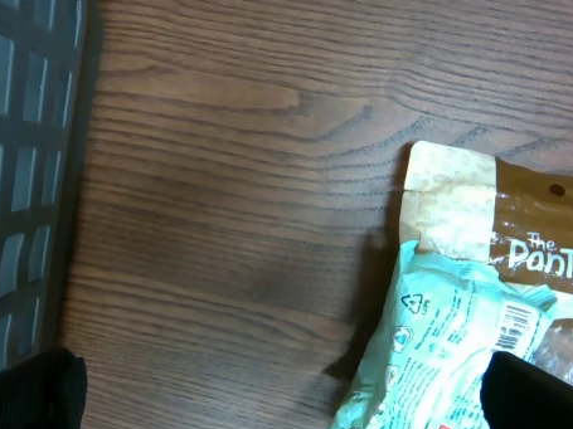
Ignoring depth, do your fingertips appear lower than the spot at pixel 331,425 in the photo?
No.
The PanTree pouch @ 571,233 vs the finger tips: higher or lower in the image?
Higher.
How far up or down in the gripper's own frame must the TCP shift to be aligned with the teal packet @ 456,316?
0.042 meters down.
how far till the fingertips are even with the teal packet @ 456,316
0.074 meters.
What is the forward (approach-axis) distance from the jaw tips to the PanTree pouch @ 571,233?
0.104 meters.
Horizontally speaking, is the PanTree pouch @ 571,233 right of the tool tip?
Yes.
